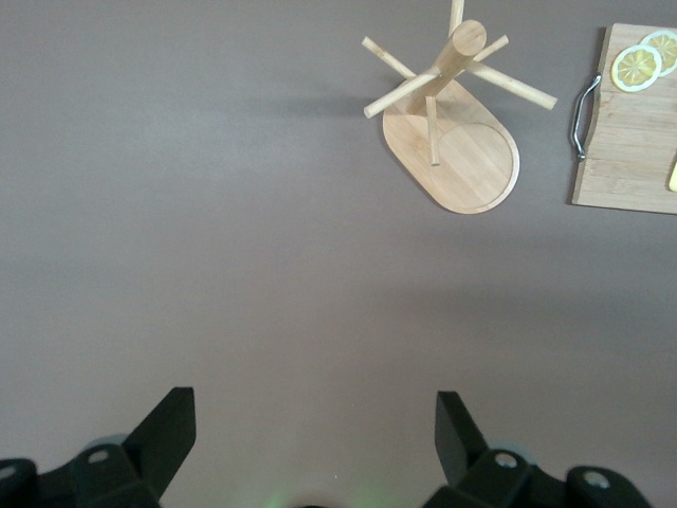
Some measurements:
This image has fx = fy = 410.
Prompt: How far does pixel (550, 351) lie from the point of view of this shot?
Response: Around 25.2 inches.

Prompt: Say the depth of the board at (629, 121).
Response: The depth is 21.9 inches.

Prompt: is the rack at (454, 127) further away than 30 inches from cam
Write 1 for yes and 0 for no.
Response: 0

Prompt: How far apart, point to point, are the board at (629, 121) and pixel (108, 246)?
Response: My estimate is 30.6 inches.

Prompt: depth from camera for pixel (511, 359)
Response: Around 25.4 inches.

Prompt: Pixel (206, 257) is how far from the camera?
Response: Depth: 24.7 inches.

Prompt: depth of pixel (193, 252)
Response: Roughly 24.6 inches from the viewpoint.

